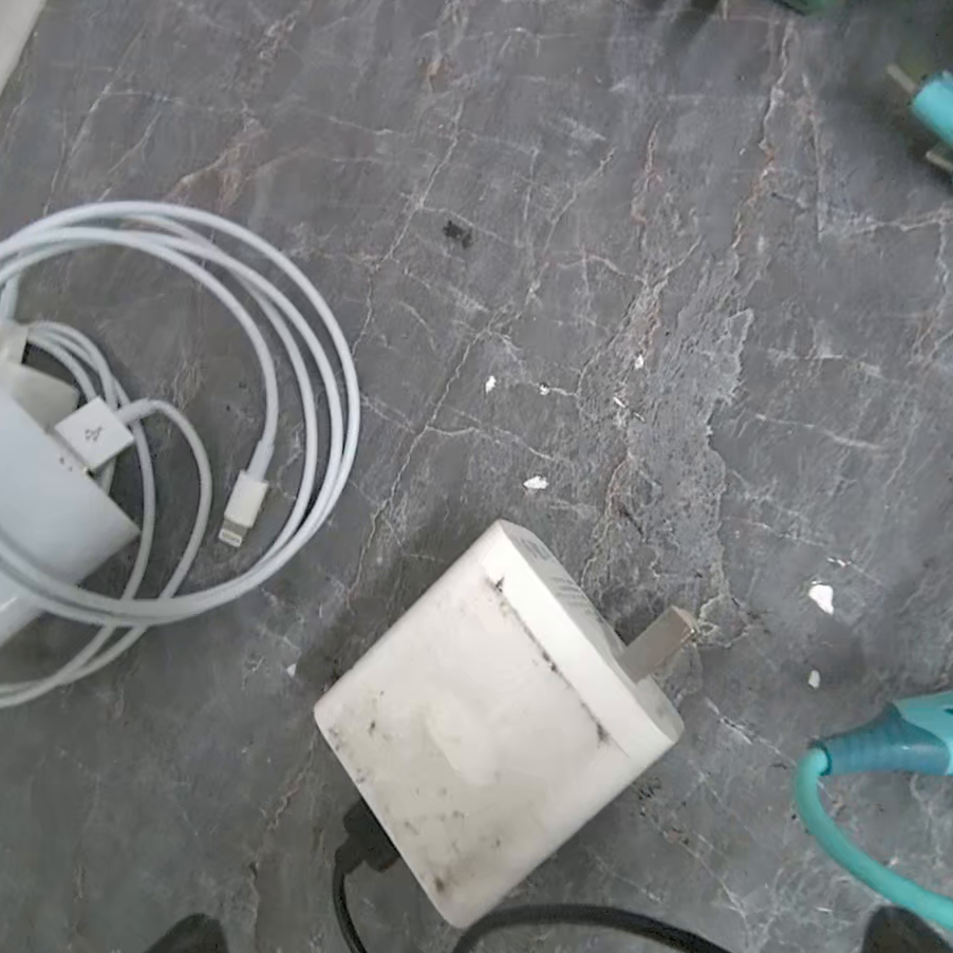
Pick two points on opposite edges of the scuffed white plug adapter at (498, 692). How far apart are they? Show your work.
True size ≈ 5.3 cm
Opposite edges: (417, 601), (601, 806)
Size in the image = √((601 - 417)² + (806 - 601)²) = 275 px
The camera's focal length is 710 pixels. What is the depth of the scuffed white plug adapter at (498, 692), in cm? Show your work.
Distance = focal length × true size / size in the image = 710 × 5.3 / 275 = 13.7 cm
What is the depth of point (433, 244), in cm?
18.4
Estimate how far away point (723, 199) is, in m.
0.163
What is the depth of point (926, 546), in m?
0.147
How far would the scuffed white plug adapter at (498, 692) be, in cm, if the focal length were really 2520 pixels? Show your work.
Distance = focal length × true size / size in the image = 2520 × 5.3 / 275 = 48.6 cm
